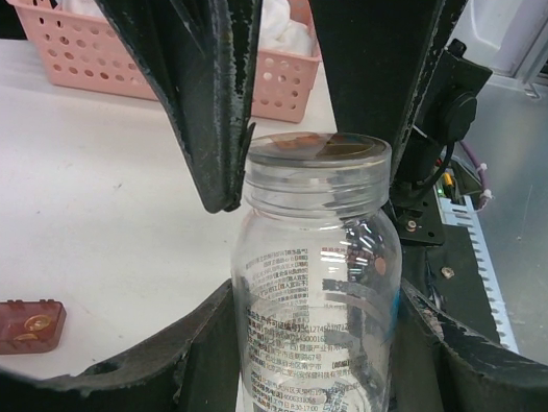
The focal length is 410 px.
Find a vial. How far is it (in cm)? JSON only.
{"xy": [315, 245], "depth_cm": 9.7}
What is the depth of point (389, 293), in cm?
10.9
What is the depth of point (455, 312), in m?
0.335
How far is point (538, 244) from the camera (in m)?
0.413
